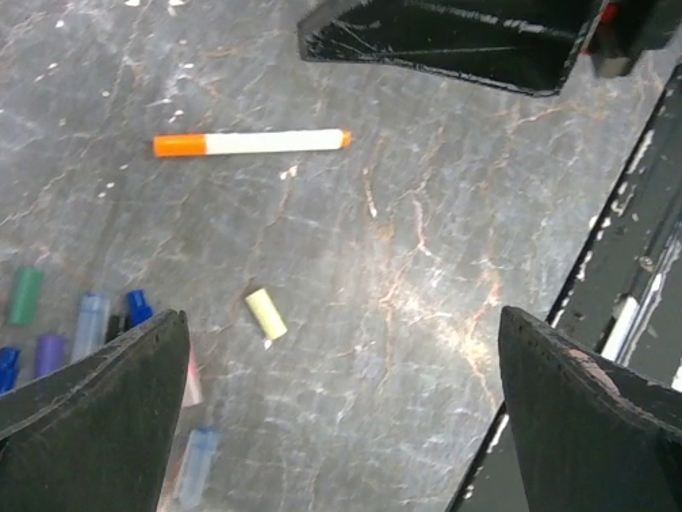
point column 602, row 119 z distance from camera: 18.1 inches
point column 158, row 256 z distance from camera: 13.7 inches
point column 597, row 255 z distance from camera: 17.4 inches
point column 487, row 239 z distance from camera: 16.3 inches
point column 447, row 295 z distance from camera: 15.8 inches
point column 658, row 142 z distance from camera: 18.6 inches
